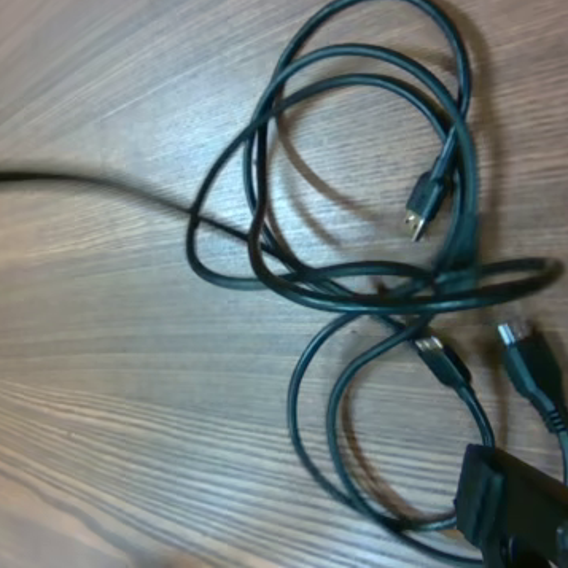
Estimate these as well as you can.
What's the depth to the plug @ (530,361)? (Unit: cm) about 22.3 centimetres
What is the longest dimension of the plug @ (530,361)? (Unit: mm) about 50 millimetres
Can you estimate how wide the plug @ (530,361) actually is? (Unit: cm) about 2.0 centimetres
